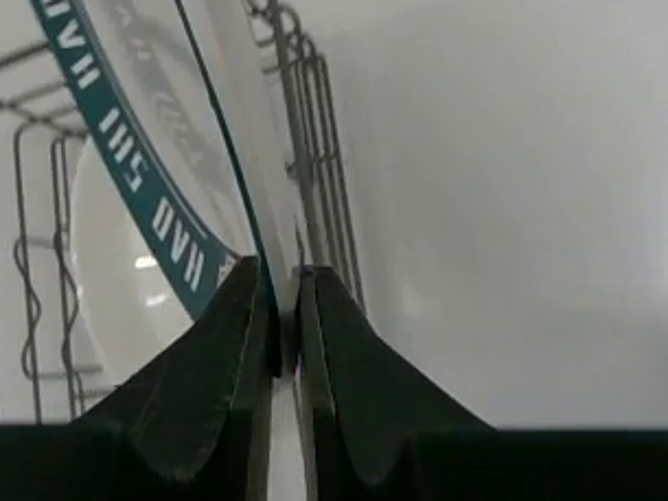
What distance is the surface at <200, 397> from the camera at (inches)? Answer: That's 3.4 inches.
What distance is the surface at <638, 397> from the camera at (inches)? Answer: That's 17.0 inches.
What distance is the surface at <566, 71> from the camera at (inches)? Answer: That's 17.7 inches.
